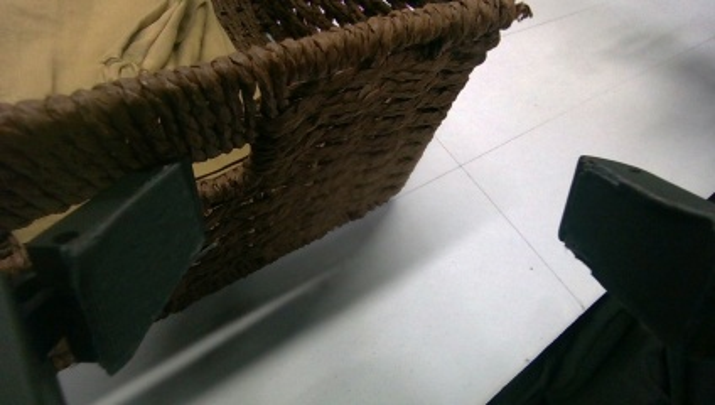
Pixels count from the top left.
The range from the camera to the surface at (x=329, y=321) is 17.0 centimetres.
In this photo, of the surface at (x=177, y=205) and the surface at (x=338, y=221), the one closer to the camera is the surface at (x=177, y=205).
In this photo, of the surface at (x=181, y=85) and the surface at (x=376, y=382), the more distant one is the surface at (x=376, y=382).
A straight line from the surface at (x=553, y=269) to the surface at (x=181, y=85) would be 21.1 centimetres long.
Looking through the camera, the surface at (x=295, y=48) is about 8.1 centimetres away.
